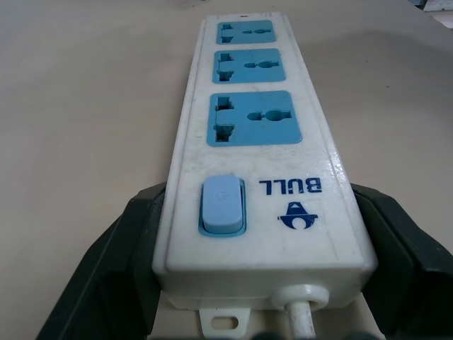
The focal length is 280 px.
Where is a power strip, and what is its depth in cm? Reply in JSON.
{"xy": [263, 231], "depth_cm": 7.2}
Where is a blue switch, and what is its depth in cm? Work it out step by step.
Location: (222, 212)
Opposite edges: (202, 207), (242, 202)
Size in pixels = sqrt((242 - 202)**2 + (207 - 202)**2) = 40 px
Real size ~ 1.1 cm
Distance = focal length * real size / size in pixels = 280 * 1.1 / 40 = 7.7 cm
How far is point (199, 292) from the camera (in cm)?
7.3
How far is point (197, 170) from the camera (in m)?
0.087
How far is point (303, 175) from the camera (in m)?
0.082
